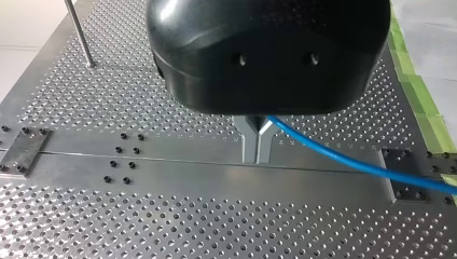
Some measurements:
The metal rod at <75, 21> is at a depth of 625 mm.
